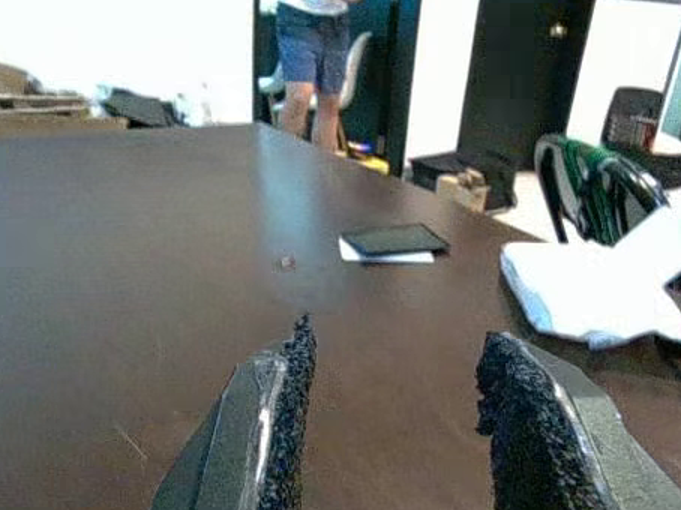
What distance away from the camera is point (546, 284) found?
426mm

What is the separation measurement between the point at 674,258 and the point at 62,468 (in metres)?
0.397

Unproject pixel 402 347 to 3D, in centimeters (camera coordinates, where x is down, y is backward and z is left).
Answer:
(6.1, -39.7, -4.1)

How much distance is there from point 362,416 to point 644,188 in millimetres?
603

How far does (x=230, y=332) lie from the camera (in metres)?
0.399

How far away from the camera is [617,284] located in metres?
0.419

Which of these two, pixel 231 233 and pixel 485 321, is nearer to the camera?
pixel 485 321

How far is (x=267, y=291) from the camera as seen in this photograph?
18.05 inches

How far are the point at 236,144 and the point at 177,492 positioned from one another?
84.5 cm

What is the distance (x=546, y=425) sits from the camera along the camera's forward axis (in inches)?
3.27

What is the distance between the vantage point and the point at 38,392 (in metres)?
0.325

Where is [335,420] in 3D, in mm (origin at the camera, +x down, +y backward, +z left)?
(89, -323, 3)

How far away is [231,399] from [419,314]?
14.12 inches

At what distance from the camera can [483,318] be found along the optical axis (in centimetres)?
43.7

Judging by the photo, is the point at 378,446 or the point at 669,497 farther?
the point at 378,446

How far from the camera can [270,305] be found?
1.439ft

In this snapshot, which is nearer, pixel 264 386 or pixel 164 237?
pixel 264 386

